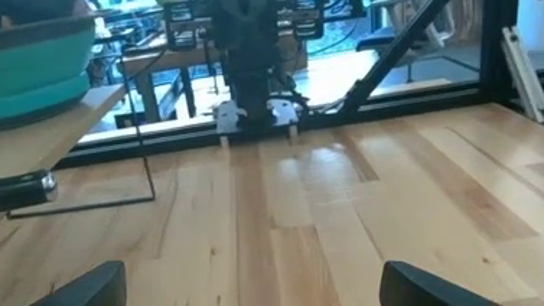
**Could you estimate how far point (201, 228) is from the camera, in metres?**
~0.494 metres.

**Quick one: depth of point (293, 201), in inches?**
~20.8 inches.

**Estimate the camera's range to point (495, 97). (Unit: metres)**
~0.753 metres.

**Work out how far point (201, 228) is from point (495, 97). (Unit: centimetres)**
~51.1 centimetres.

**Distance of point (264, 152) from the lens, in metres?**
~0.692 metres.

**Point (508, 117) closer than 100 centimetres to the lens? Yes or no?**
Yes.

